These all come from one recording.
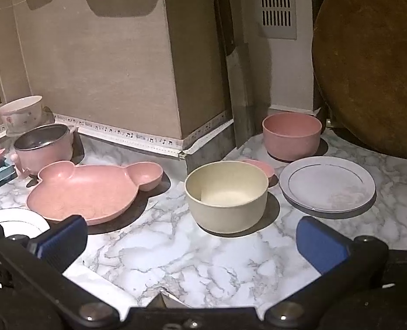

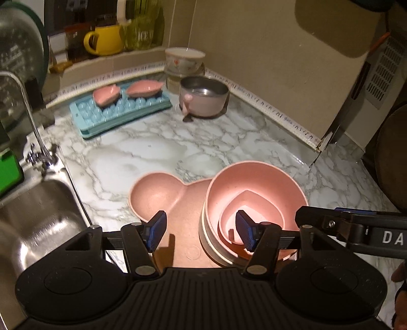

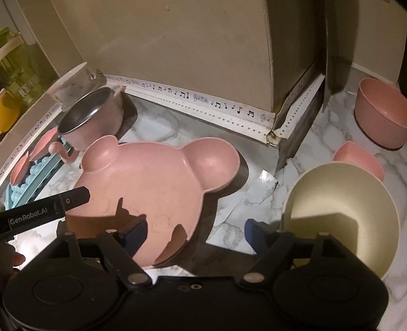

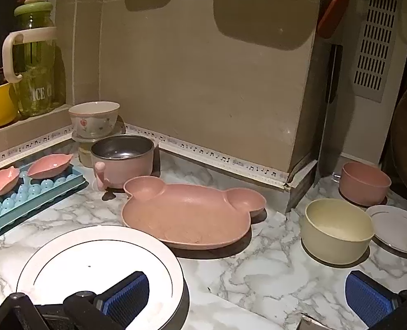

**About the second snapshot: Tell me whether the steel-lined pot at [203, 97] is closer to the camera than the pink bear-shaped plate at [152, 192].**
Nope

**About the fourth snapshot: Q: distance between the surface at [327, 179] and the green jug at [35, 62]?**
Roughly 69.0 cm in a straight line.

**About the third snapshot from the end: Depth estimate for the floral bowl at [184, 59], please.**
Estimated at 42.7 cm.

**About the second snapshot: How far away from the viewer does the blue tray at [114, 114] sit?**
About 37.6 cm.

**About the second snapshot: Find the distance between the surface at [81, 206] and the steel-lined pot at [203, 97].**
33.0 cm

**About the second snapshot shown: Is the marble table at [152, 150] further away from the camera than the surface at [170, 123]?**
Nope

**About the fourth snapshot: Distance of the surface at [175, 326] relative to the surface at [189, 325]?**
It comes to 1.5 cm.

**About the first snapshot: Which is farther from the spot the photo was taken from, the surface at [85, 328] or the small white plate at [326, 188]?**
The small white plate at [326, 188] is further away.

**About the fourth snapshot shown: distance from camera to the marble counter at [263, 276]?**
It's 38.4 cm away.

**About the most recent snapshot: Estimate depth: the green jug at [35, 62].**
It's 54.8 cm away.

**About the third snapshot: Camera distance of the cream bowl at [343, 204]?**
16.0 cm, roughly.

